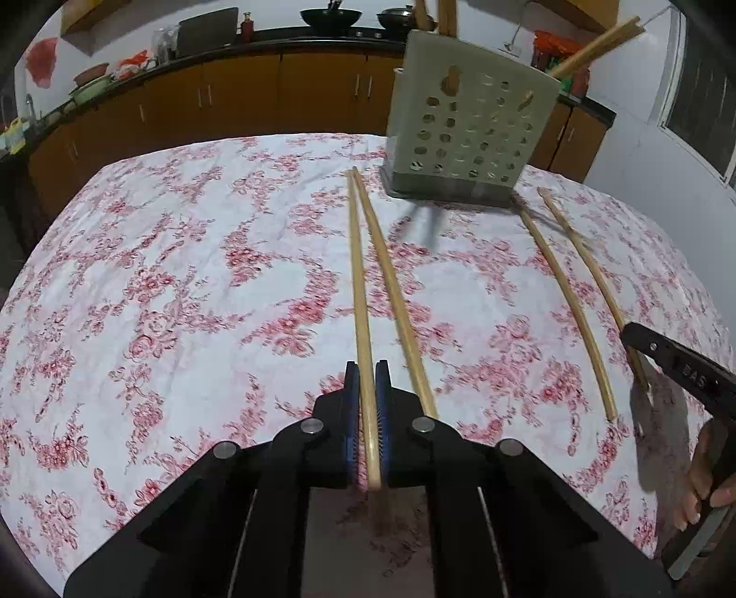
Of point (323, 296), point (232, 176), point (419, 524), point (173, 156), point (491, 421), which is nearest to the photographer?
point (419, 524)

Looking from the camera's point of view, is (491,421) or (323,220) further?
(323,220)

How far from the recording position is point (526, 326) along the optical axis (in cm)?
16.1

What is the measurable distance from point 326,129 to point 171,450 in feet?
4.658

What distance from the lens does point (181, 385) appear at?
11.5 cm

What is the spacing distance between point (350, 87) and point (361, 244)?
4.114 feet

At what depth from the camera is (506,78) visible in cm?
14.4

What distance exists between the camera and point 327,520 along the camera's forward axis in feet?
0.290

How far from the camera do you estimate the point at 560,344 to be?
155 millimetres

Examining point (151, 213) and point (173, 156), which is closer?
point (151, 213)

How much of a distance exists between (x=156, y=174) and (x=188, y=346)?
251 millimetres

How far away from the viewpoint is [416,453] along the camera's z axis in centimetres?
7.1

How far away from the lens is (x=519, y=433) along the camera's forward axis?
0.118 meters

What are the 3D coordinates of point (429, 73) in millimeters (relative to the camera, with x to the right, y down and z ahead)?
(43, -154, 146)

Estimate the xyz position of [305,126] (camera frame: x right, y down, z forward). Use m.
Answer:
(-0.297, -0.831, 1.169)

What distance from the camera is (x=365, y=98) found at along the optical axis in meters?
1.083

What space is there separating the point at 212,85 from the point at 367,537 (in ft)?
5.060
